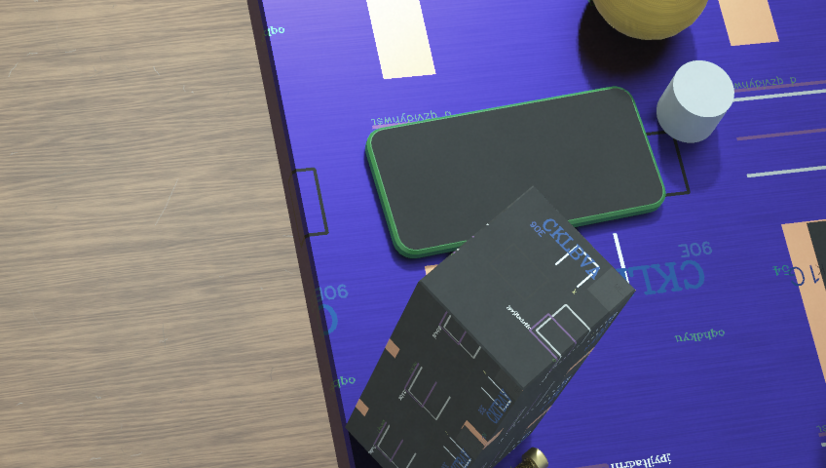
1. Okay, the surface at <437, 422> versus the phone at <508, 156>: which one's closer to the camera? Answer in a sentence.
It looks like the surface at <437, 422> is nearer.
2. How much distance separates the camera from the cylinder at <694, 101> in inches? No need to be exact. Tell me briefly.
Close to 47 inches.
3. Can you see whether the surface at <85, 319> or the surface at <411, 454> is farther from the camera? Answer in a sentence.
That's the surface at <85, 319>.
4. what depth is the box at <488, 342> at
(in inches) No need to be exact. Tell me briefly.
Roughly 37 inches from the viewpoint.
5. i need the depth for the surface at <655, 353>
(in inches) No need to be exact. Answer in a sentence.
Its depth is about 46 inches.
